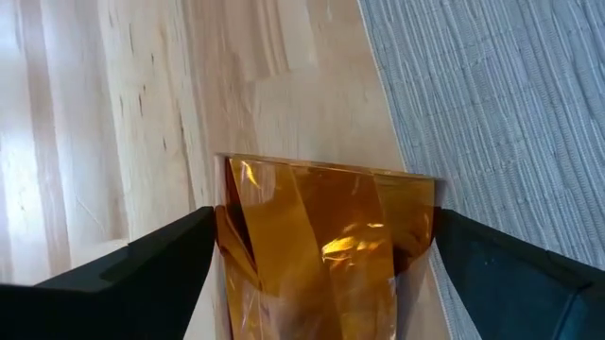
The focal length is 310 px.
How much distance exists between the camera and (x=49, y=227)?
0.169m

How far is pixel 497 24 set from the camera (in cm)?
13.3

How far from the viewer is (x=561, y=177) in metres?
0.128

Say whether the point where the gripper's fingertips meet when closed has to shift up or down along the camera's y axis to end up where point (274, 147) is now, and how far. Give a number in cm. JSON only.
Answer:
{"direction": "up", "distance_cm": 3.1}

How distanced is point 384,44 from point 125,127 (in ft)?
0.455

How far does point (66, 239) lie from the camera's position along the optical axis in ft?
0.547

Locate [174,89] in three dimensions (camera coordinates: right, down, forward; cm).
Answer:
(-6.8, -4.3, 15.8)

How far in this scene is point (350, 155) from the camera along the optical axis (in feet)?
0.468

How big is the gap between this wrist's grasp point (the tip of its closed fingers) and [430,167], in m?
0.058

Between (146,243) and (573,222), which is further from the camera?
(573,222)

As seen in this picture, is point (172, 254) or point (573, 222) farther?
point (573, 222)

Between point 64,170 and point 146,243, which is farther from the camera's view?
point 64,170

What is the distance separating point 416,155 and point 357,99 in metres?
0.037

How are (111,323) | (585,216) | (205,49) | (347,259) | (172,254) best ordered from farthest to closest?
1. (205,49)
2. (585,216)
3. (347,259)
4. (172,254)
5. (111,323)

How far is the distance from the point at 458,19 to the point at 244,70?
10.2cm

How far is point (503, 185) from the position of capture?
0.132 metres

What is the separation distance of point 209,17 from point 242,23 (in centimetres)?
1.8

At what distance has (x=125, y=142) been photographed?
0.162m

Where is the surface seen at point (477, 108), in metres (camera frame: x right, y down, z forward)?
(0.076, -0.029, 0.134)

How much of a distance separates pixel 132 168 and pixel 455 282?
157 mm

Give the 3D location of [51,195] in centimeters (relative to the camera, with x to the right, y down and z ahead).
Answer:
(-14.1, 1.3, 16.9)

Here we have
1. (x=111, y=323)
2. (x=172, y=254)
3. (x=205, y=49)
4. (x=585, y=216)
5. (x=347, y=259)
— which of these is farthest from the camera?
(x=205, y=49)

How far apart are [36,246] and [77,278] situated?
0.510 feet

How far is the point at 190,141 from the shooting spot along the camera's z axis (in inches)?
6.14

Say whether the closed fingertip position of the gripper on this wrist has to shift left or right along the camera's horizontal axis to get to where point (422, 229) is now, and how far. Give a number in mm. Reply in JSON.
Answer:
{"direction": "right", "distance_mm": 31}

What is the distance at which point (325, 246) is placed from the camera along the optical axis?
0.099 metres

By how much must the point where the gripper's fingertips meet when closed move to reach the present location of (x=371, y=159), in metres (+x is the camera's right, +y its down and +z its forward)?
(0.020, -0.025, 0.031)
